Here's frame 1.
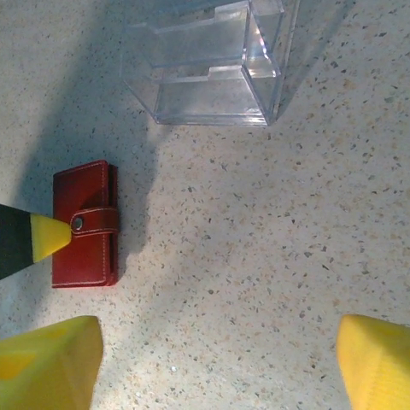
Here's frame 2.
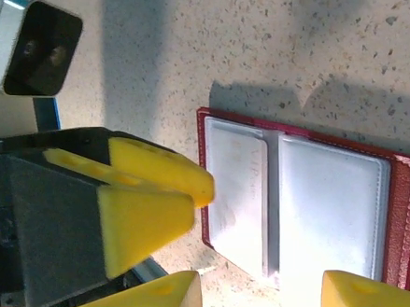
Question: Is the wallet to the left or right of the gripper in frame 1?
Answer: Left.

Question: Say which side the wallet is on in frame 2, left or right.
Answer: Right.

